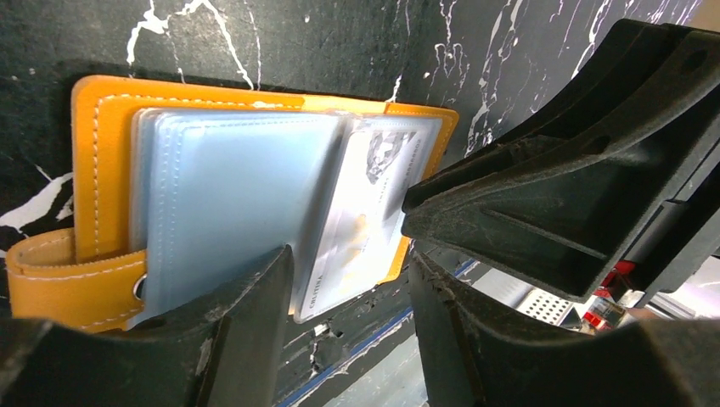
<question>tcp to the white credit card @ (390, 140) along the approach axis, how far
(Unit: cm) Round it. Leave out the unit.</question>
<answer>3</answer>
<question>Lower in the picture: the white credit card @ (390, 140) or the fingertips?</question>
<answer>The fingertips.</answer>
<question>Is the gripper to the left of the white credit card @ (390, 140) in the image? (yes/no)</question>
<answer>Yes.</answer>
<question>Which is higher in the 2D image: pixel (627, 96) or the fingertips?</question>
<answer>Pixel (627, 96).</answer>
